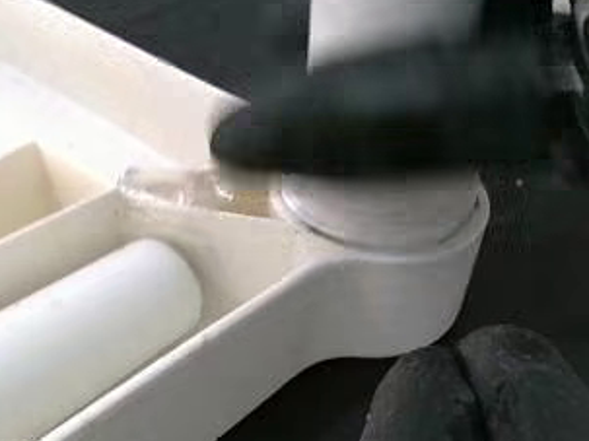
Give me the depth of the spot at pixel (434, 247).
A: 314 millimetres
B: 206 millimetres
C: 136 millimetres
B
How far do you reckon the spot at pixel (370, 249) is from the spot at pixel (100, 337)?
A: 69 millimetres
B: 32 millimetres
A
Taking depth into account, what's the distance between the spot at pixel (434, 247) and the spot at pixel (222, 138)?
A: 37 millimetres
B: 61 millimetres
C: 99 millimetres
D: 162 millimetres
B
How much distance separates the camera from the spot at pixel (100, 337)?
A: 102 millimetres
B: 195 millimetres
B
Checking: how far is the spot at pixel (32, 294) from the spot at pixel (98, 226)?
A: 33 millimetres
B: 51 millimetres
A
